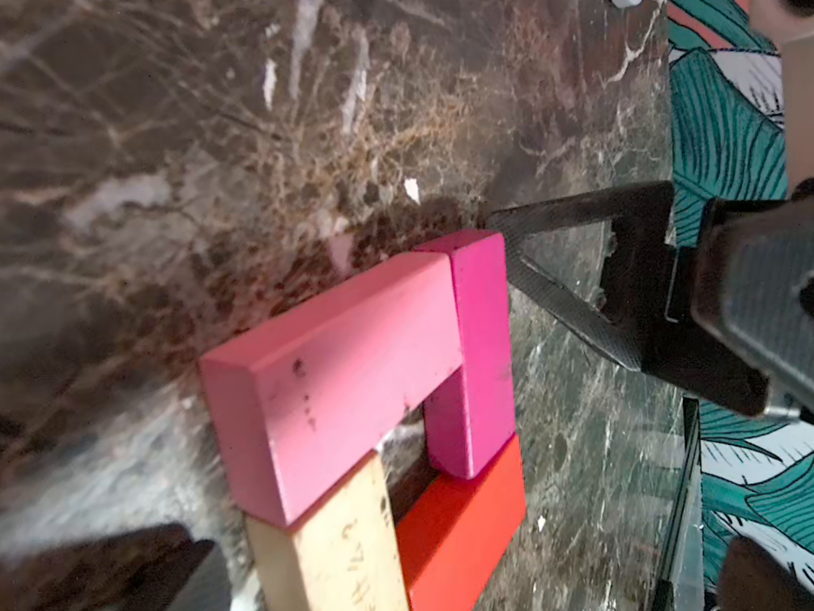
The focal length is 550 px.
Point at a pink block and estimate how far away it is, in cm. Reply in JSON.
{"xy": [321, 378], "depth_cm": 9.9}
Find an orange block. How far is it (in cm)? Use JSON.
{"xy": [461, 523], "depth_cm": 14.3}
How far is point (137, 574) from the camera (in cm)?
8.7
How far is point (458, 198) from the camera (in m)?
0.167
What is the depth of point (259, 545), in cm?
10.2
